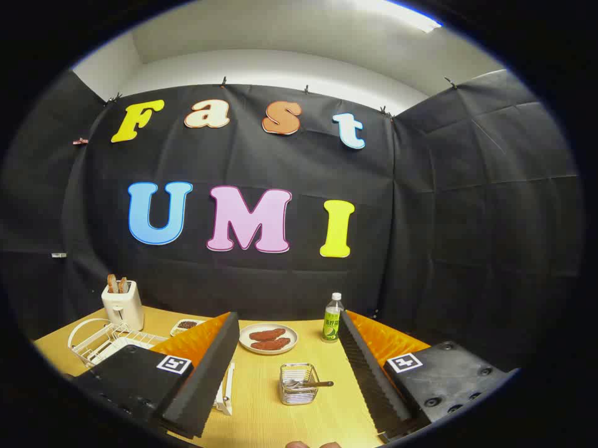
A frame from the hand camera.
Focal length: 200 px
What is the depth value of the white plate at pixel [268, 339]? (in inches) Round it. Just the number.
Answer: 22
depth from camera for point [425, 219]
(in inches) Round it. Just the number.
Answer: 34
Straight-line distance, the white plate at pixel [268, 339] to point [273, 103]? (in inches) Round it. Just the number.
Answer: 48
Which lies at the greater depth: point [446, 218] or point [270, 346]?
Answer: point [446, 218]
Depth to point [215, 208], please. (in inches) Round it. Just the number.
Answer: 30
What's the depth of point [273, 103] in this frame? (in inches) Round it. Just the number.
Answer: 35
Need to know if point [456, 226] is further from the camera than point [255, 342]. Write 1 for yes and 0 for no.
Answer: 1
